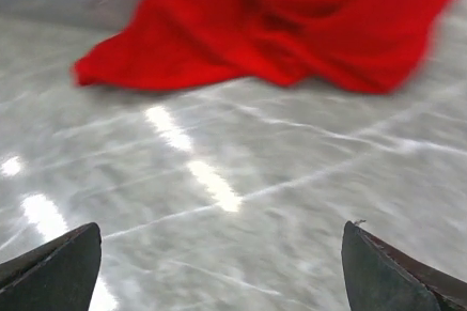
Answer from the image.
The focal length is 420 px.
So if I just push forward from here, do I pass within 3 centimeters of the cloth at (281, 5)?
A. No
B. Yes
A. No
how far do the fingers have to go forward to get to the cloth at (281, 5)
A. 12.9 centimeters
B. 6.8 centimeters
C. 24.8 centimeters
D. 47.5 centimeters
C. 24.8 centimeters
